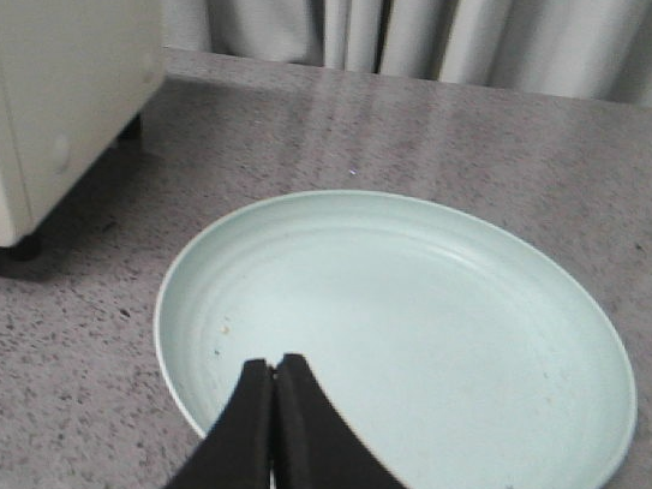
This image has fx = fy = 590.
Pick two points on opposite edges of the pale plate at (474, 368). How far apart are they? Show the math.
True span: about 19.5 cm
Opposite edges: (173, 264), (630, 435)
Span in pixels = sqrt((630 - 173)^2 + (435 - 264)^2) = 488 px
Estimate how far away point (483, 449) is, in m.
0.235
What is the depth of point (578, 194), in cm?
40.2
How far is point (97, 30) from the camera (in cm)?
30.6
